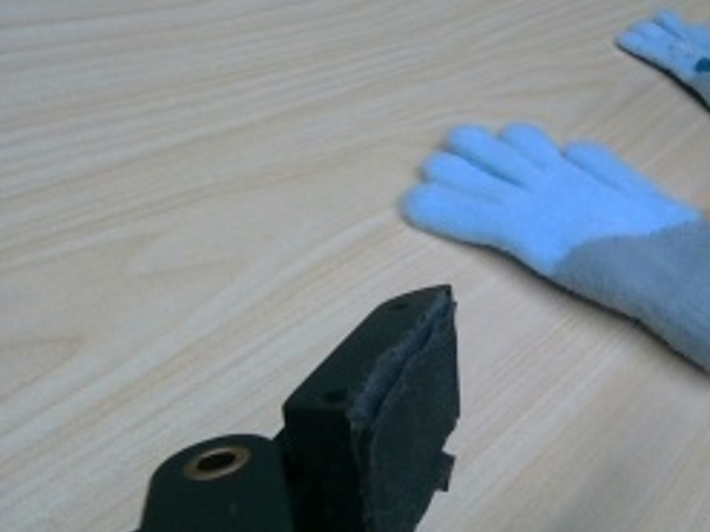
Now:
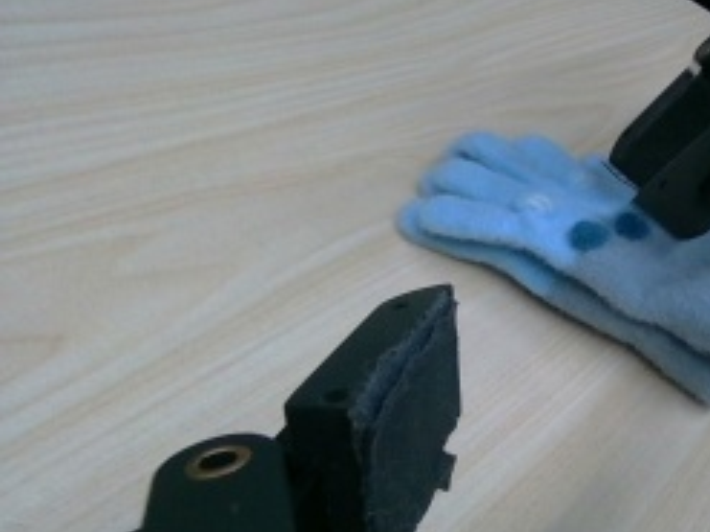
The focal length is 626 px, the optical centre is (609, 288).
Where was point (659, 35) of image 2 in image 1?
[659, 6]
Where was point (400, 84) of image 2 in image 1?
[399, 70]
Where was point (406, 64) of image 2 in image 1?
[404, 49]
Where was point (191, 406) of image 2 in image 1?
[208, 400]
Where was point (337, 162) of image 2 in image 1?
[339, 152]
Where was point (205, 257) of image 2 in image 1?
[214, 253]
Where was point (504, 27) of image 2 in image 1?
[501, 5]
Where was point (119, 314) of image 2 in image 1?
[134, 313]
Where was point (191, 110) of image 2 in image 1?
[192, 106]
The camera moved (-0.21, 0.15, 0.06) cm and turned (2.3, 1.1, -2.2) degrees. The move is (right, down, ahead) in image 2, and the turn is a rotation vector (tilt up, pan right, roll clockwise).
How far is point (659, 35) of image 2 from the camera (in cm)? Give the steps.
In image 1: (659, 6)
Lens distortion: small
With the camera's turn undone = (659, 6) rotated by (-2.3, -1.1, 2.2) degrees = (656, 38)
Parallax in x = 656 - 659 = -3 px, too small to triangulate
Depth by eye ≈ 40.7 cm
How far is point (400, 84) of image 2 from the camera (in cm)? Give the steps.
In image 1: (399, 70)
Lens distortion: small
With the camera's turn undone = (399, 70) rotated by (-2.3, -1.1, 2.2) degrees = (396, 88)
Parallax in x = 396 - 400 = -4 px, too small to triangulate
Depth by eye ≈ 26.7 cm
